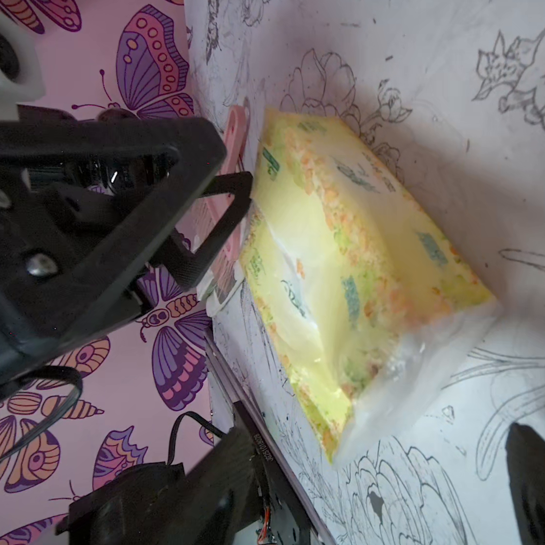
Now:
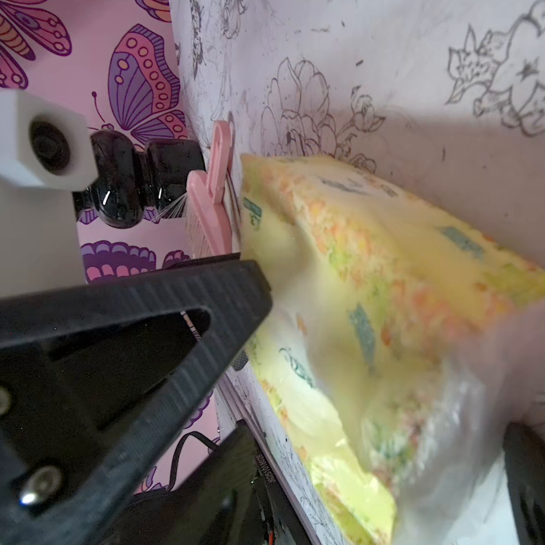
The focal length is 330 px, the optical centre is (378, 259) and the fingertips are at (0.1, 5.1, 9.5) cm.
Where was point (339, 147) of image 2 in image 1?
[363, 135]
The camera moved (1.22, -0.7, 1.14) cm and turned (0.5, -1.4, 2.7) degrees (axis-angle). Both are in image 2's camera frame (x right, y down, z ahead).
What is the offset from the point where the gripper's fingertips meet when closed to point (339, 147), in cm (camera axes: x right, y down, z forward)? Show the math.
Match in image 1: (363, 135)
Lens distortion: small
With the camera's turn undone = (363, 135) rotated by (-0.5, 1.4, -2.7) degrees = (365, 139)
Parallax in x = 365 - 339 = 26 px
Pixels from centre = 365 - 378 = -13 px
Depth = (focal length * move right - pixels from centre * move ahead) / parallax = (330 * 1.22 - (-13) * 1.14) / 26 = (402.6 - (-14.82)) / 26 = 417.42 / 26 = 16.1 cm
Right of the camera: about -1.9 cm
Down from the camera: about -5.1 cm
Offset = (right, down, depth) - fingertips = (-1.9, -5.1, 16.1) - (0.1, 5.1, 9.5) = (-2.0, -10.2, 6.6) cm
If I closed now, would that point be between the fingertips? no
